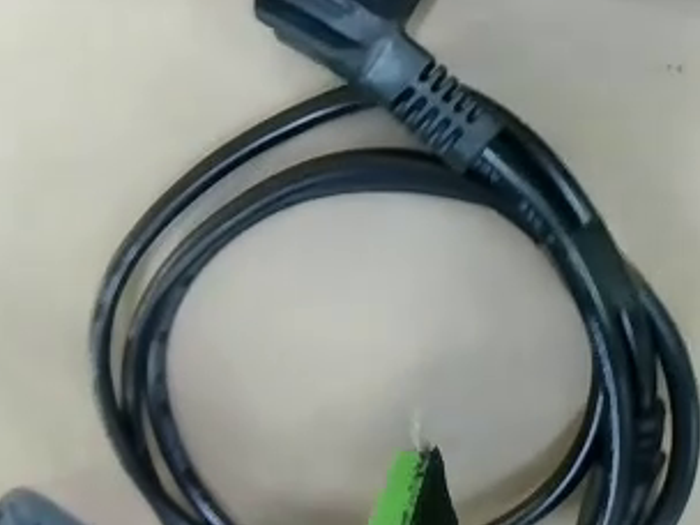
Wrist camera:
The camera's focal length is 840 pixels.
Pixel 123,346 nearer to the lens than pixel 613,79? Reply YES or NO. -> NO
From where the camera stands, is pixel 645,185 or pixel 217,447 closer? Tell me briefly. -> Pixel 645,185, it seems.
Let me know the depth of pixel 130,150. Measure in centimeters. Answer in a sentence. -> Its depth is about 21.9 cm.
Give me the direct distance from pixel 130,150 to pixel 613,79. Measure in centimeters. Answer in a sentence. -> It comes to 12.6 cm.
Find which of pixel 378,72 and pixel 445,397 lies farther from the camera. Answer in a sentence. -> It would be pixel 445,397.
